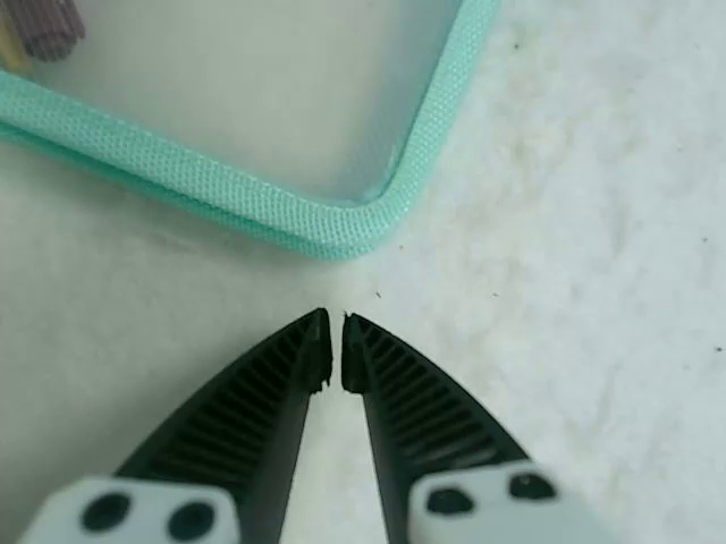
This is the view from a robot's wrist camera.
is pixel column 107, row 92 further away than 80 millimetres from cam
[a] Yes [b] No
[a] Yes
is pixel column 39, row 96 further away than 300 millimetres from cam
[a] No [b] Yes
[a] No
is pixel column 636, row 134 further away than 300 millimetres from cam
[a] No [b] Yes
[a] No
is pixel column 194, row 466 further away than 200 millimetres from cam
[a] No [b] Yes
[a] No
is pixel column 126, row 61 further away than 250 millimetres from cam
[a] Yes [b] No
[b] No
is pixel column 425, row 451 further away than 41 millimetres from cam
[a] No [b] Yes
[b] Yes
